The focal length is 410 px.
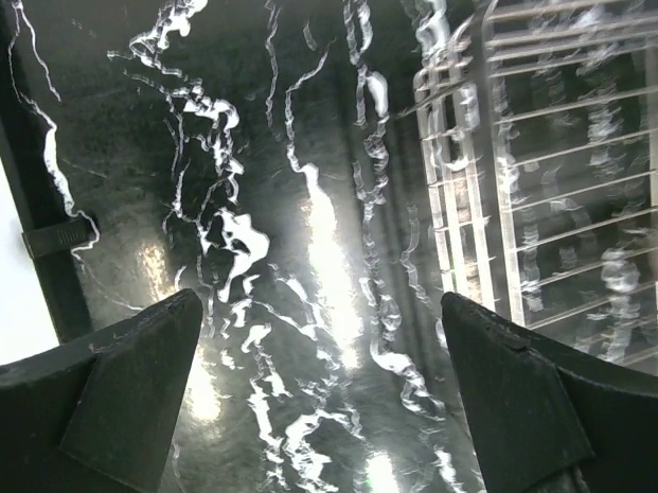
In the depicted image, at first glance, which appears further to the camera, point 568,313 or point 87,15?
point 568,313

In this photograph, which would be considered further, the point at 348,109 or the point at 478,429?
the point at 348,109

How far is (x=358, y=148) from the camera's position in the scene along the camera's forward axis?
27.5 centimetres

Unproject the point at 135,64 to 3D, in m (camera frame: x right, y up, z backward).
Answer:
(-0.110, 0.103, -0.232)

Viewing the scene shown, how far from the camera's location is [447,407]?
1.062 ft

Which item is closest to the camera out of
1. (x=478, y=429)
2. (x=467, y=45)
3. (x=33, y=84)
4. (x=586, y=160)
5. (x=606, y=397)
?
(x=606, y=397)

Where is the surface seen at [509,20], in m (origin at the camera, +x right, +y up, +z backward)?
(0.129, 0.162, -0.293)

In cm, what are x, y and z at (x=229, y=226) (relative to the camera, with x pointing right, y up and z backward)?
(-6.2, 1.3, -25.9)

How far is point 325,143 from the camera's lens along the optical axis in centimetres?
26.9

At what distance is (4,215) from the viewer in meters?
0.195

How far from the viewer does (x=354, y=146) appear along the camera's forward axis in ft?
0.899

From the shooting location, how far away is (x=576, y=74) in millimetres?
315

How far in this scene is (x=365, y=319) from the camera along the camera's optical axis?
293 mm

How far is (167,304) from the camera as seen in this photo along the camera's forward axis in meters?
0.125

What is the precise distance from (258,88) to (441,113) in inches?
5.00

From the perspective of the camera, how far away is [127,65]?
231mm

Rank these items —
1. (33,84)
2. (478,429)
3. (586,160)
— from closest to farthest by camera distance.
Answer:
(478,429) < (33,84) < (586,160)

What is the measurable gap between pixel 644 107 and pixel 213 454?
428 mm

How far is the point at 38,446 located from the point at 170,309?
0.059 m

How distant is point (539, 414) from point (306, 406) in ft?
0.744

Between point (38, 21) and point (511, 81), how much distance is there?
299mm

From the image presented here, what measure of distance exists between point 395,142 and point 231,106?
0.110 m

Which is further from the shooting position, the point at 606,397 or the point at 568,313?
the point at 568,313
